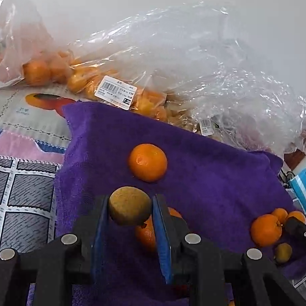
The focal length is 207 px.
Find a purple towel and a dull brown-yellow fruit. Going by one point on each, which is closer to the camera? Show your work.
Purple towel: at (217, 183), depth ≈ 26.5 cm
Dull brown-yellow fruit: at (129, 205), depth ≈ 11.0 cm
Comparison: 11.0 < 26.5
Closer: dull brown-yellow fruit
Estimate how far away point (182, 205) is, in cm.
20.9
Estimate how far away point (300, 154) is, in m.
0.54
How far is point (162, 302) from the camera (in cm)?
9.6
